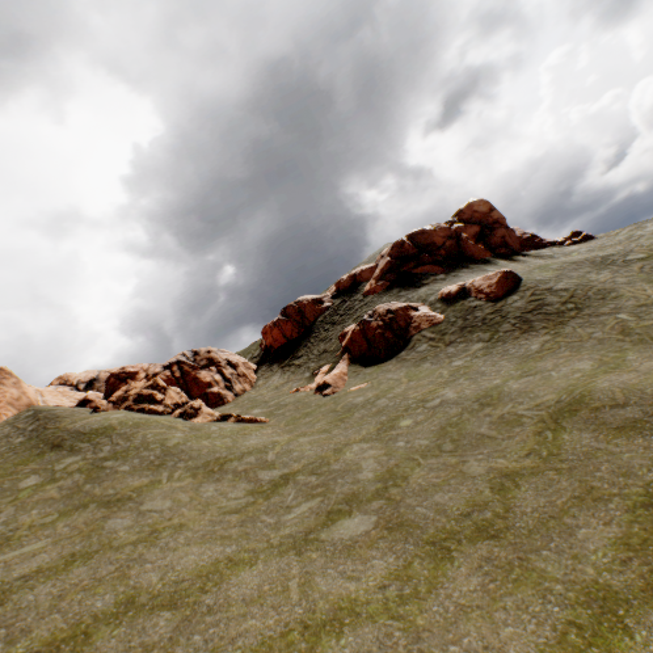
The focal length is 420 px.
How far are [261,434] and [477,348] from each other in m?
12.4

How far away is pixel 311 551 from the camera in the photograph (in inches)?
418

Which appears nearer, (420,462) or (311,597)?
(311,597)

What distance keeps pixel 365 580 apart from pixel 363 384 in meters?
16.0

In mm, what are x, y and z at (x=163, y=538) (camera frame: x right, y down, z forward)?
(-4659, 5992, 11811)

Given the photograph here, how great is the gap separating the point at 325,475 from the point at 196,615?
21.6ft

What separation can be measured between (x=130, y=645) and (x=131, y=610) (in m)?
1.05

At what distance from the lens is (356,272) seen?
41249 mm

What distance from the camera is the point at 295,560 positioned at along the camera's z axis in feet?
33.8

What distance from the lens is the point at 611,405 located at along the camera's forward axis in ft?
43.2

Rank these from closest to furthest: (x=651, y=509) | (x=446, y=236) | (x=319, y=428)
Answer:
1. (x=651, y=509)
2. (x=319, y=428)
3. (x=446, y=236)

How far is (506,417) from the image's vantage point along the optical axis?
14915mm

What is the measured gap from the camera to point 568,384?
15536mm

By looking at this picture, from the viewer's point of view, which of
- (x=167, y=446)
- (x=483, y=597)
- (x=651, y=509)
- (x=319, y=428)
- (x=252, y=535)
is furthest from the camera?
(x=319, y=428)

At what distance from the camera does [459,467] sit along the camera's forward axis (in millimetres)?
13052

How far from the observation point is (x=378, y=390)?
23.2 metres

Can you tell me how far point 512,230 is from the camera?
155 ft

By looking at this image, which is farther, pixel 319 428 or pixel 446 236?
pixel 446 236

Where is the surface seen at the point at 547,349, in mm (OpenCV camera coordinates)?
(9956, 1015, 19991)

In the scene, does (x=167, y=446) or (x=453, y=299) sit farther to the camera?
(x=453, y=299)

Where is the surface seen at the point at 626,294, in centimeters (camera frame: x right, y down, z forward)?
(1477, -163, 2202)

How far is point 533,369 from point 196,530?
14.5 metres

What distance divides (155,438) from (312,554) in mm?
11526
